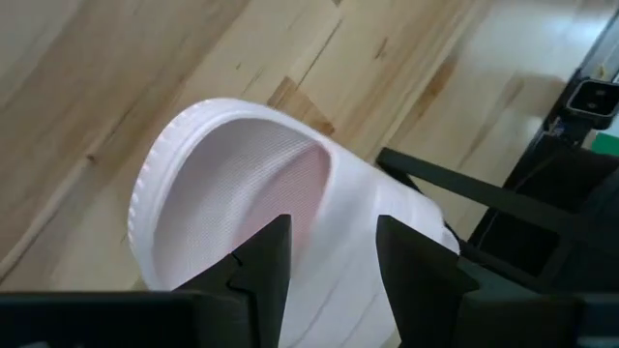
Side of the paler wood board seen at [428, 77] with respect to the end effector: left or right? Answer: Looks like right.
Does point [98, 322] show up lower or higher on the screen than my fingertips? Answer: Point [98, 322] is lower in the picture.
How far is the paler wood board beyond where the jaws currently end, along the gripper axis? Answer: I'd say 4.7 inches.
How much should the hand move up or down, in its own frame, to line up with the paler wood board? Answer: About 1.8 inches up.
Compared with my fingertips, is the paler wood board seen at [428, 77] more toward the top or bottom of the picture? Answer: The paler wood board seen at [428, 77] is nearer the top of the picture than the fingertips.
